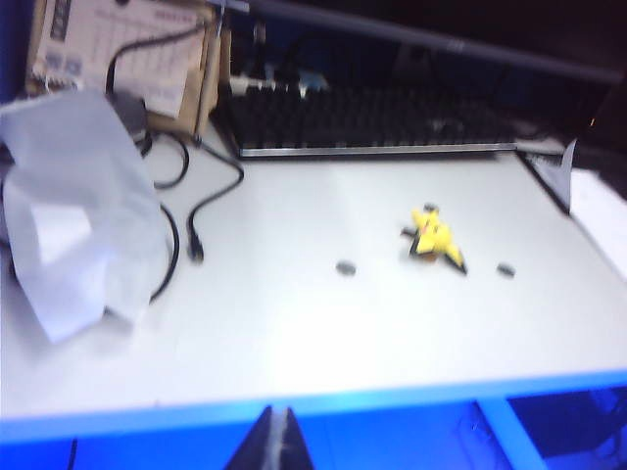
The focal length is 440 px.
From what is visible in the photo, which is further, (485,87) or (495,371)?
(485,87)

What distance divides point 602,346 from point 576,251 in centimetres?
15.3

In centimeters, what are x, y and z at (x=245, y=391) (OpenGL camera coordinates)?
(-5.0, -10.1, -29.0)

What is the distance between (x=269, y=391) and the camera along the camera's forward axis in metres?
0.29

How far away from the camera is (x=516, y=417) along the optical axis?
1041 mm

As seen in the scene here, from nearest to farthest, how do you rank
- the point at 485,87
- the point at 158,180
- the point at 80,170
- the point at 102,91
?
the point at 80,170 → the point at 158,180 → the point at 102,91 → the point at 485,87

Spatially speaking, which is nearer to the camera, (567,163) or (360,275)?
(360,275)

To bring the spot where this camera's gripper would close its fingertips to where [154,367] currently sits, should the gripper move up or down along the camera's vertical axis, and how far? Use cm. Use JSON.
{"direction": "down", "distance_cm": 4.7}

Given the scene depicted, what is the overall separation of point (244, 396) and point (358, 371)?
0.08 metres

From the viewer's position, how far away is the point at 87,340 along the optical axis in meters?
0.29

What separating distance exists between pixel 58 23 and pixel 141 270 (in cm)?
33.5

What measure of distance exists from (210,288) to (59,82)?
12.58 inches

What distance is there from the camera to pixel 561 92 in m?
0.80

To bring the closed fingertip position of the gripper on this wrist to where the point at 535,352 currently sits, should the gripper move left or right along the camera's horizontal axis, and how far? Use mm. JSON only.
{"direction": "right", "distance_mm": 189}

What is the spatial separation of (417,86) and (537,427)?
79.9cm

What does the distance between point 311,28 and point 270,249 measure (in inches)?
15.24

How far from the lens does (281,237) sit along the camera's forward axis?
1.382 feet

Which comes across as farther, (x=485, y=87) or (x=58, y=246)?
(x=485, y=87)

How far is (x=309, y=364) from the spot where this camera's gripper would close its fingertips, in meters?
0.23

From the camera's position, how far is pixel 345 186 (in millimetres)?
523

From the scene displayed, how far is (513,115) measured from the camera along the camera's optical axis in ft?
2.67

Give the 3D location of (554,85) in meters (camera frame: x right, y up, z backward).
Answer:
(0.411, 0.265, -0.788)

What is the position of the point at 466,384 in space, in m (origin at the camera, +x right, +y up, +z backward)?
(0.109, -0.111, -0.335)

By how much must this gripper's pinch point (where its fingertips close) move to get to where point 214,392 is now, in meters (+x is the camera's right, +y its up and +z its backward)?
(-0.059, -0.062, -0.189)

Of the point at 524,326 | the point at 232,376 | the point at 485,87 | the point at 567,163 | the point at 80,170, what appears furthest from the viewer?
the point at 485,87

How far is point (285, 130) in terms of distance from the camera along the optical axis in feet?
1.73

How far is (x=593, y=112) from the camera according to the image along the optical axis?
75.7 centimetres
